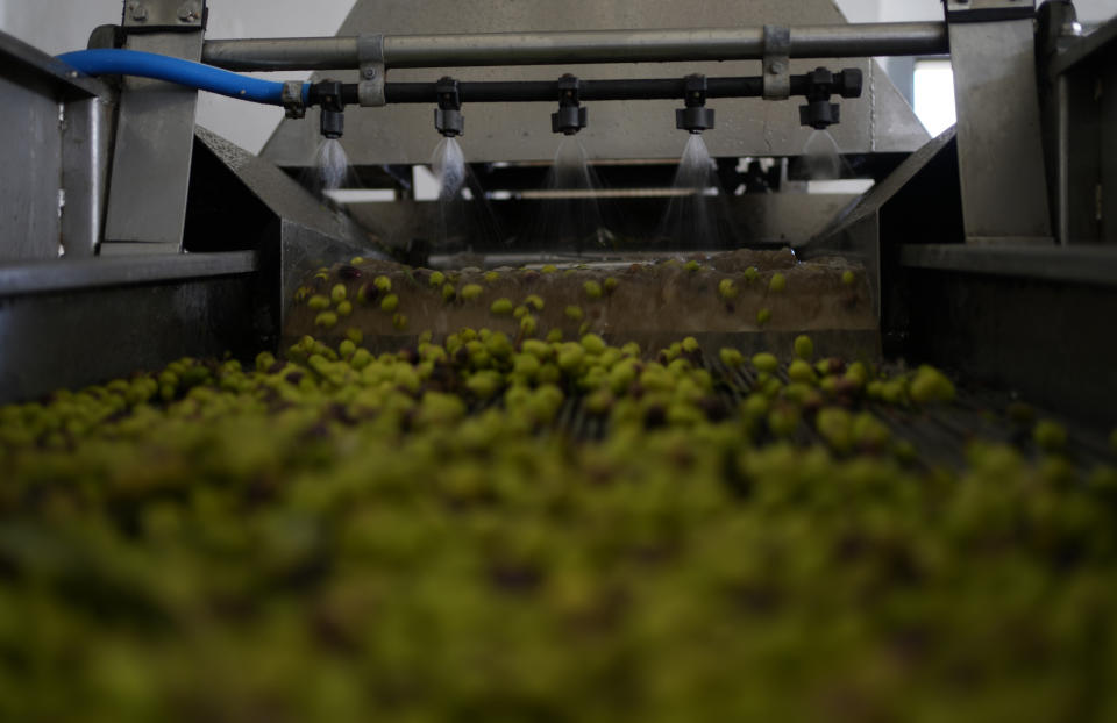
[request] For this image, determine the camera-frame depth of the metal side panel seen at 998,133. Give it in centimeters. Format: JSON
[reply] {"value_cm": 110.7}
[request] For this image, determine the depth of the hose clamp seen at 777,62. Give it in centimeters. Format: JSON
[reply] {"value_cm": 116.6}
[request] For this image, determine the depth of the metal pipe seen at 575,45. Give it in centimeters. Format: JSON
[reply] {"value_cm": 117.1}
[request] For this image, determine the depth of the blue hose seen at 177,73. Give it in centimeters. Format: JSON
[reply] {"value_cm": 115.2}
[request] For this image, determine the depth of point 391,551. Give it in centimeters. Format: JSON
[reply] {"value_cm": 62.5}
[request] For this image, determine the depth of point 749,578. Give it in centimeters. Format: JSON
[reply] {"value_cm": 60.0}
